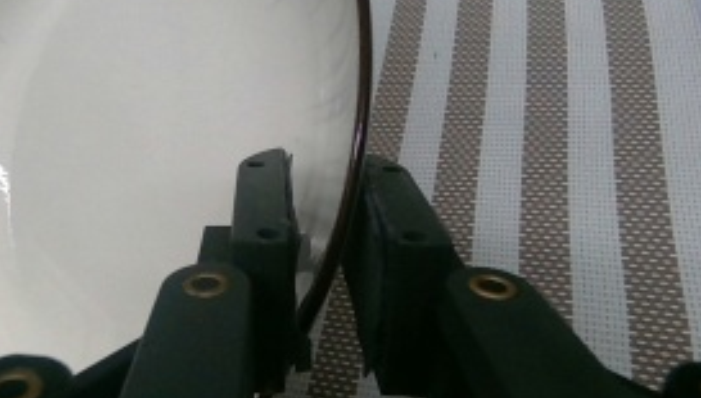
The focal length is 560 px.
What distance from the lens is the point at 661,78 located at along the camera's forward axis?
169mm

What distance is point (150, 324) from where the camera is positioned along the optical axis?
6.2 centimetres

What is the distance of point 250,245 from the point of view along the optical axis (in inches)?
2.86

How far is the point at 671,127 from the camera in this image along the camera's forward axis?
0.159 m

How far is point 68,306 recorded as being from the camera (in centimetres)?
14.3

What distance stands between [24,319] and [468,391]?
0.428ft

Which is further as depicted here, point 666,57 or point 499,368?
point 666,57

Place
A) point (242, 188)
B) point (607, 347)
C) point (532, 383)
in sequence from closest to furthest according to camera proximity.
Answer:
1. point (532, 383)
2. point (242, 188)
3. point (607, 347)

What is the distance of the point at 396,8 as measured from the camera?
206 millimetres

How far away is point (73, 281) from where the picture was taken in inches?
5.83

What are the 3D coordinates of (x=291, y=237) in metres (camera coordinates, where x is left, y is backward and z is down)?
(0.008, -0.077, 0.005)

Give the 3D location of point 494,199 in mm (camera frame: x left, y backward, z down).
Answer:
(-37, -154, 0)

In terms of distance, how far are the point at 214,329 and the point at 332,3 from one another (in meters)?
0.067

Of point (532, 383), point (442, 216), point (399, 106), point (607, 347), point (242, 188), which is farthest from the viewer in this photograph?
point (399, 106)

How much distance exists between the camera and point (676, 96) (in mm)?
165

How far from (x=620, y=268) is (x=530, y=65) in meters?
0.070

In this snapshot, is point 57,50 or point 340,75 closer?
point 340,75

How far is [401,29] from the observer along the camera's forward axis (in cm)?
19.9

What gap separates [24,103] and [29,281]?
59 millimetres

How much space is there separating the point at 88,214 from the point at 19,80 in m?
0.056

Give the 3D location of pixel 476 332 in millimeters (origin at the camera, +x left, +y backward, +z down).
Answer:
(-13, -63, 15)

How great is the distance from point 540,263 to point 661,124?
5.4 cm

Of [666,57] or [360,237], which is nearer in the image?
[360,237]
